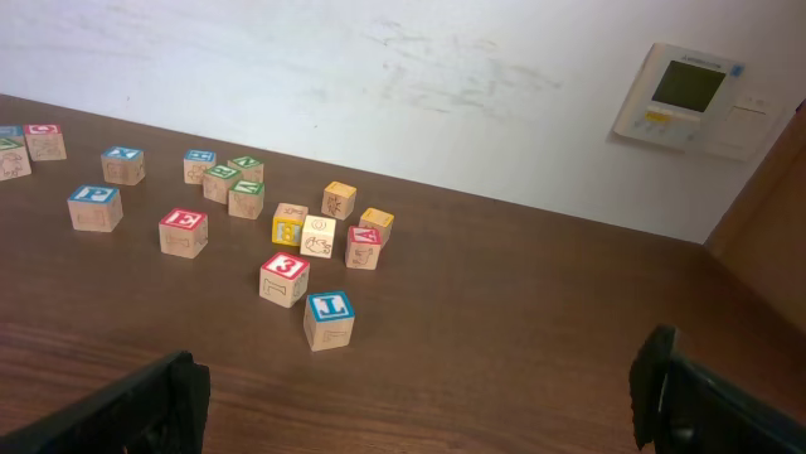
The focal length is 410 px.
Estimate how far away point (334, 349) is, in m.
0.315
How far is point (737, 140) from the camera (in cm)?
59.2
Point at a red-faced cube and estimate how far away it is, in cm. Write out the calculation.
Position in the image: (365, 240)
Opposite edges: (361, 267), (365, 229)
Span in the image = √((365 - 361)² + (267 - 229)²) = 38 px
Actual span ≈ 3.9 cm
Distance = focal length × actual span / span in the image = 410 × 3.9 / 38 = 42.1 cm
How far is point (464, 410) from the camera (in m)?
0.294
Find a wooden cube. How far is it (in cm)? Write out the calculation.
Position in the image: (183, 226)
Opposite edges: (178, 254), (187, 211)
Span in the image = √((187 - 178)² + (254 - 211)²) = 44 px
Actual span ≈ 3.9 cm
Distance = focal length × actual span / span in the image = 410 × 3.9 / 44 = 36.3 cm
